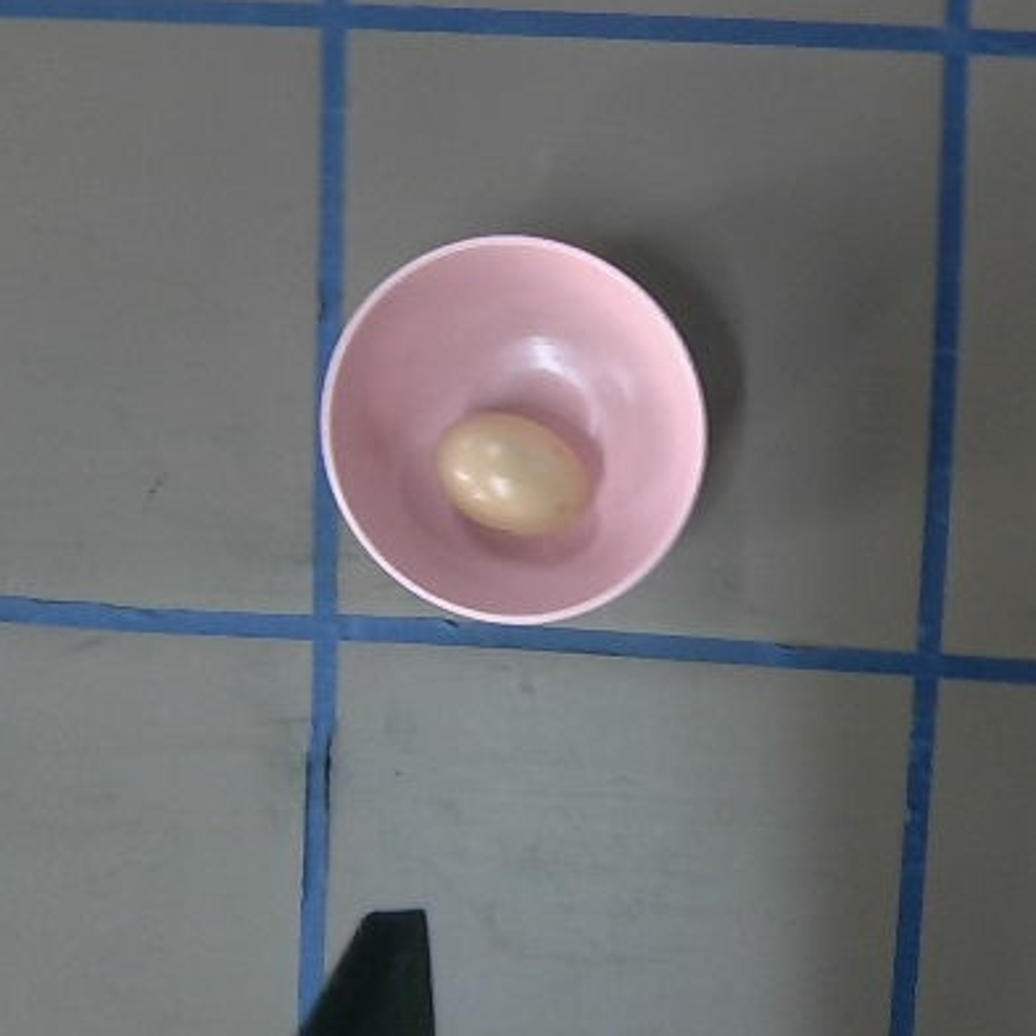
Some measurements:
How far does the egg at (510, 467) extend at its longest?
=> 63 millimeters.
Measure the width of the egg at (510, 467) from the image.
=> 43 millimeters.
Camera distance of the egg at (510, 467)?
=> 451 millimeters.
